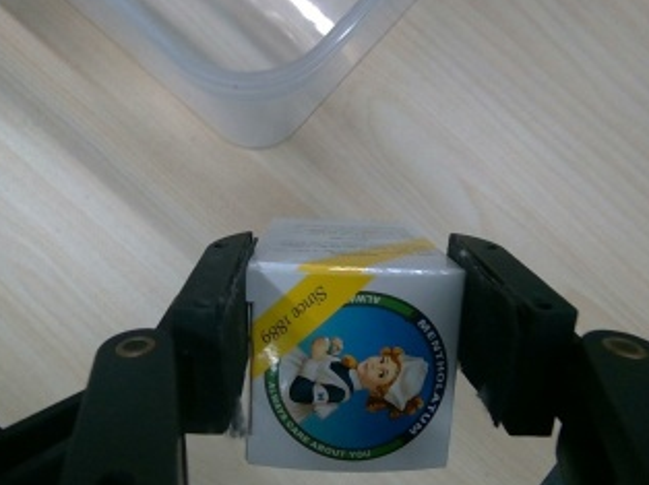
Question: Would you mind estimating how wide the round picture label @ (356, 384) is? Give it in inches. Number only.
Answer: 1.3

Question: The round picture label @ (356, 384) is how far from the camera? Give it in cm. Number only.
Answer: 8.4

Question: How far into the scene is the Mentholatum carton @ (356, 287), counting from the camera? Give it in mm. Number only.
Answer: 82

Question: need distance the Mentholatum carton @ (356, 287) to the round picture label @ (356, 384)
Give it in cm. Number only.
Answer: 1.9

